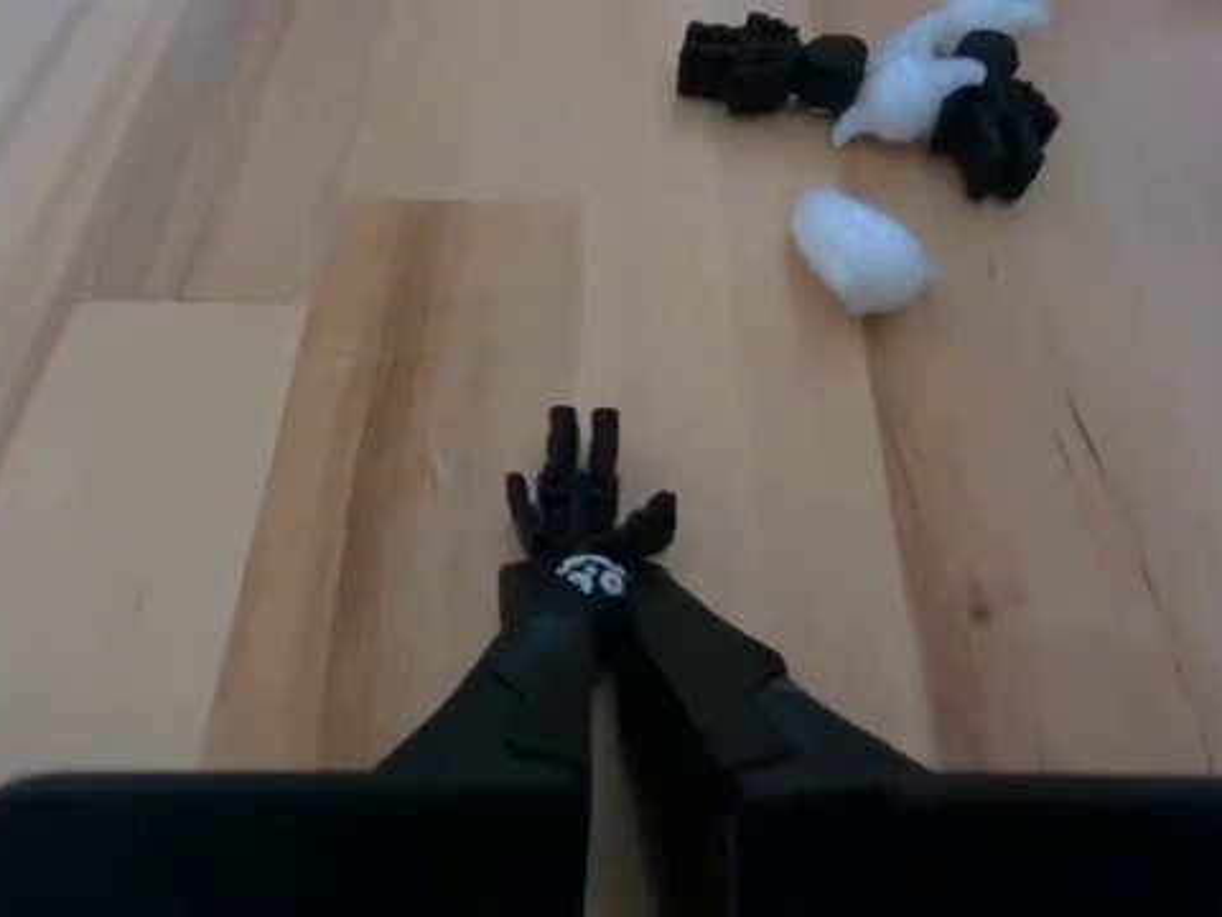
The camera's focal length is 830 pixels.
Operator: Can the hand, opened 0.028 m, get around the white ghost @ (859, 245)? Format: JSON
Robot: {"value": true}
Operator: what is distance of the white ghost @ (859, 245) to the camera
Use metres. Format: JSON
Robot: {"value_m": 0.132}
